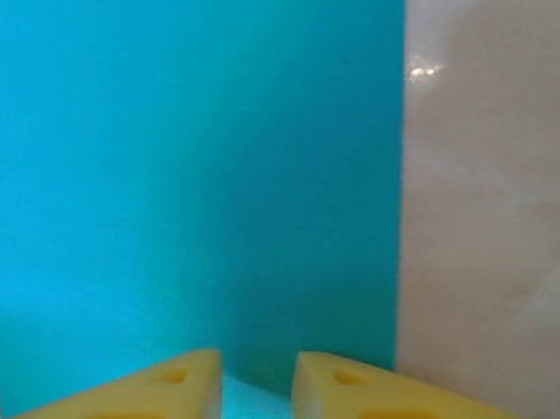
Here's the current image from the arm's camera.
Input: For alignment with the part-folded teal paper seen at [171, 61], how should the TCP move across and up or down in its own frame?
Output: left by 0.6 inches; up by 2.0 inches
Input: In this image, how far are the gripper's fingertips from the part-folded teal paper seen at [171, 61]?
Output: 2.2 inches
